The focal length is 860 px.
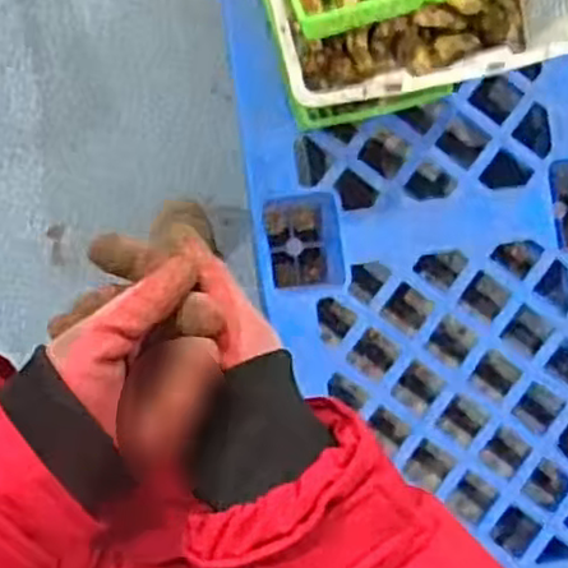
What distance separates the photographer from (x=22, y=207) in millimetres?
1302

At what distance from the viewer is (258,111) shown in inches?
47.60

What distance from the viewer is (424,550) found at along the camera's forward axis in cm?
40.3

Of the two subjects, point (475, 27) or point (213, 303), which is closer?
point (213, 303)

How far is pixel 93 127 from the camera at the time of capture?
4.306 ft

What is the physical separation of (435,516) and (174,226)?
84.7cm

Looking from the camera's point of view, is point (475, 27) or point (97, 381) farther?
point (475, 27)

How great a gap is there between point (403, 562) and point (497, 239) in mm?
933

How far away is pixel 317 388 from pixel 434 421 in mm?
181

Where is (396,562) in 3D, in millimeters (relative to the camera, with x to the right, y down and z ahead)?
(51, 127, 395)

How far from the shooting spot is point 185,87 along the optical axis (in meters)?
1.309

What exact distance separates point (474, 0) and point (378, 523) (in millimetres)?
891

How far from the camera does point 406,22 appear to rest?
1.100m

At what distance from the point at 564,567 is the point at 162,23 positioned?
1.009 m

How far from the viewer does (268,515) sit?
376 mm

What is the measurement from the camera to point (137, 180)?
130.9 centimetres

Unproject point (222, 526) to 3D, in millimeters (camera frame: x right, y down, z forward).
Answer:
(-28, 110, 386)

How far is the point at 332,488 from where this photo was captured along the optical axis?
377 millimetres

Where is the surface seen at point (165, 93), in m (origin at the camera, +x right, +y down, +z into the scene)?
(-0.184, -0.292, 1.310)

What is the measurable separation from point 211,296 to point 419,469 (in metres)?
1.013
